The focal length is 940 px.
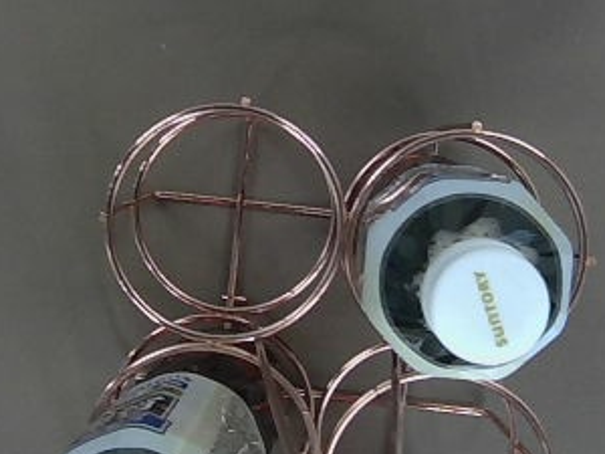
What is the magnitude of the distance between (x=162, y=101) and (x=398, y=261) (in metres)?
0.187

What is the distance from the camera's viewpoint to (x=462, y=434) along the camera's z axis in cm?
47.5

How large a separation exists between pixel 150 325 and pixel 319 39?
16.6 centimetres

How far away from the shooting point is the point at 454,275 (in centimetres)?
30.0

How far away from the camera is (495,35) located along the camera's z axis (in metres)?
0.459

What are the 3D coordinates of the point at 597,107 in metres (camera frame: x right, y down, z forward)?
(0.144, -0.058, 0.461)

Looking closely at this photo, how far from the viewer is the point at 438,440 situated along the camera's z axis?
47.5 cm

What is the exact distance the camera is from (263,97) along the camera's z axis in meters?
0.463

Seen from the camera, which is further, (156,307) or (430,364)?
(156,307)

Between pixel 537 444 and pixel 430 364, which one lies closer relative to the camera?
pixel 430 364

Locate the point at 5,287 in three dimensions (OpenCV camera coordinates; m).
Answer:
(-0.150, 0.031, 0.471)

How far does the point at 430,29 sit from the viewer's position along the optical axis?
0.459m

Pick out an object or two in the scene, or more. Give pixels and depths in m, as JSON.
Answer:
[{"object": "basket", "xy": [238, 208], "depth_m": 0.464}, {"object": "bottle caps", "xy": [489, 299], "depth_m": 0.298}]

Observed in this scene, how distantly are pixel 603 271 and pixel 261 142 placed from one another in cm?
18.1

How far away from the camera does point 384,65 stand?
1.511ft

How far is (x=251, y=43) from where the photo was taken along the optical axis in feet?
1.511

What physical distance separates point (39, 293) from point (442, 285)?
0.247 m
